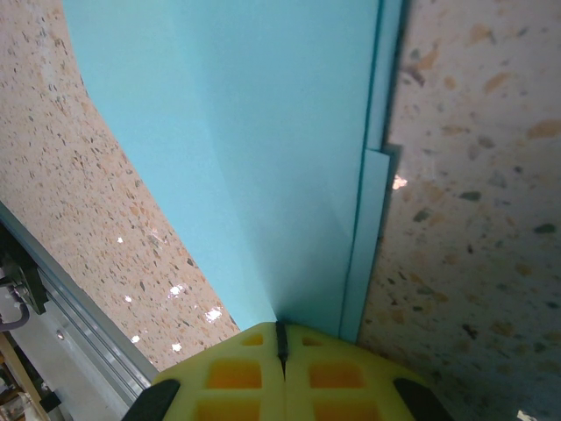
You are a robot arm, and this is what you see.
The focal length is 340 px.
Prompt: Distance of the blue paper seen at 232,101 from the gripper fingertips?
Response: Around 6.3 centimetres to the blue paper seen at 232,101.

